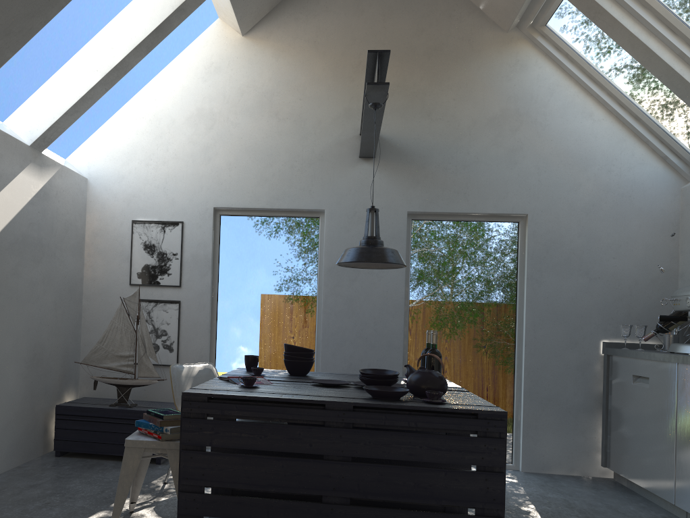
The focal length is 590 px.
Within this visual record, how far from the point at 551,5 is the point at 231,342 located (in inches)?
146

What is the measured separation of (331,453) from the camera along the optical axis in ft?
8.78

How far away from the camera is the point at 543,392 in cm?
501

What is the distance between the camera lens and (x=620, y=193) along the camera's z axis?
5.18 metres

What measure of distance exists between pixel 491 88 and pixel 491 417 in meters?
3.38

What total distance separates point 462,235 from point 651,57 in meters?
1.77

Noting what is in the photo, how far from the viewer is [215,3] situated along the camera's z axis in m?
5.06

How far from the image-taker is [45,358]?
4383 mm

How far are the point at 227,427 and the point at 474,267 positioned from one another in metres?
3.08

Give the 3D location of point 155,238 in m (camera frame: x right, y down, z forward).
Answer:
(-1.67, -0.19, 5.12)

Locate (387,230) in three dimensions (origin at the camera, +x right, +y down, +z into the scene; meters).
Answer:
(0.36, -0.24, 5.15)

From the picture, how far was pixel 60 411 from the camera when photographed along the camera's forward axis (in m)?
4.34

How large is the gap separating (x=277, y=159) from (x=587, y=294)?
280cm

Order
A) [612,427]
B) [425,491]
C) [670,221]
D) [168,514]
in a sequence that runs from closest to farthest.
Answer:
[425,491]
[168,514]
[612,427]
[670,221]

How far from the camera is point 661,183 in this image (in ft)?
17.0

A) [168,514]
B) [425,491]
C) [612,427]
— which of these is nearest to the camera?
[425,491]

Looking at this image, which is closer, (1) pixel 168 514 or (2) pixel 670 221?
(1) pixel 168 514

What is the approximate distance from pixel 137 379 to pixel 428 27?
12.7 feet

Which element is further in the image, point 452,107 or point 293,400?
point 452,107

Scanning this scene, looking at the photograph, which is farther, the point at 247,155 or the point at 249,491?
the point at 247,155

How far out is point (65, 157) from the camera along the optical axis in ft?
42.9

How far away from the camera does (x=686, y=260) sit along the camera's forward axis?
5022mm

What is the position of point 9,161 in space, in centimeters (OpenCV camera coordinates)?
(-231, -69, 392)
